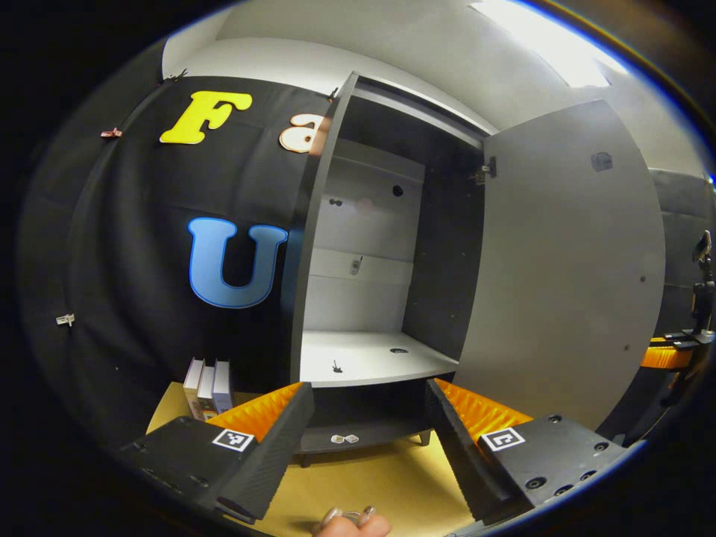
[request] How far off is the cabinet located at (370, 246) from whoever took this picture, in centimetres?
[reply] Estimated at 67.3 centimetres.
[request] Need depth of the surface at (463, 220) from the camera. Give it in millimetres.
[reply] Somewhere near 532 millimetres.
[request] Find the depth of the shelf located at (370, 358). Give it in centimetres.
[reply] The shelf located at (370, 358) sits about 47.9 centimetres away.
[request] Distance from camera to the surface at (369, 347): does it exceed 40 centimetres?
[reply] Yes
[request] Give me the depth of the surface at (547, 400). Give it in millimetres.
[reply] Roughly 237 millimetres.
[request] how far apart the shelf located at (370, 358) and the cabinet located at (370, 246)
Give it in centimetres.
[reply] ~34.9 centimetres
